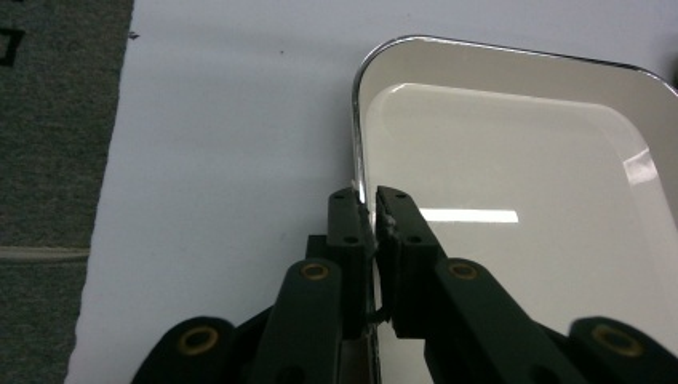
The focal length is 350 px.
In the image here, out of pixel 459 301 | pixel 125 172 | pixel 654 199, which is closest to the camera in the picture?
pixel 459 301

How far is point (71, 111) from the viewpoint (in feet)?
2.279

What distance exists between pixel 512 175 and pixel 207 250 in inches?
4.55

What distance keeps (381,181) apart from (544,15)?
0.134m

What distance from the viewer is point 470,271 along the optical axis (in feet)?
0.223

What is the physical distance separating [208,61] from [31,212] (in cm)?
72.5

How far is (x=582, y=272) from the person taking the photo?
0.427ft

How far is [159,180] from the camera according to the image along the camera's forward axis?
0.107 metres

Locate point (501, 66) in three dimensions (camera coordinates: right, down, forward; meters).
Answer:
(0.064, -0.050, 0.136)

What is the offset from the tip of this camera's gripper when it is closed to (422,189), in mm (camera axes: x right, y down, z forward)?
(20, -8, 10)

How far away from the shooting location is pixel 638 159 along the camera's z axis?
15.8 cm

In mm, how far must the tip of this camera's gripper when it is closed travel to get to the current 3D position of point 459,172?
42

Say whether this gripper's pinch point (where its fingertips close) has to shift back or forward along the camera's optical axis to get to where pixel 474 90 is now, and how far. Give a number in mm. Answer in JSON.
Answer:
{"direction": "forward", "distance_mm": 35}

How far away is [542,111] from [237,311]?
0.152 metres

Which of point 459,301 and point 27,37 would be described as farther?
point 27,37

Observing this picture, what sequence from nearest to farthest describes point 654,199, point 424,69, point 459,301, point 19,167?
point 459,301
point 424,69
point 654,199
point 19,167

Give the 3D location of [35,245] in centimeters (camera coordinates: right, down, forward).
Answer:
(-54.0, 9.5, 61.3)

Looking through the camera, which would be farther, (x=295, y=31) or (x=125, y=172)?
(x=295, y=31)

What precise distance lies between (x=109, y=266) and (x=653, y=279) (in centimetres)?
19.3

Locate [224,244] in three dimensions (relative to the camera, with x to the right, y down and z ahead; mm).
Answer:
(-35, 16, 106)

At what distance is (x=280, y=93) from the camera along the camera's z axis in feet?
0.410

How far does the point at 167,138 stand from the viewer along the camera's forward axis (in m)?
0.112

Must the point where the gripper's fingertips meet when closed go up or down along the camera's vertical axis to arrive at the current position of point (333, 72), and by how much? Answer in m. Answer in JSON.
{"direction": "up", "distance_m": 0.053}

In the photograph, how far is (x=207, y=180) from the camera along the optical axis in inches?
4.34

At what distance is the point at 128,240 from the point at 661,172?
217mm

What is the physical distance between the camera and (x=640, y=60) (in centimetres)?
18.1

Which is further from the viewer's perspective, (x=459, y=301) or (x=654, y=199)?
(x=654, y=199)
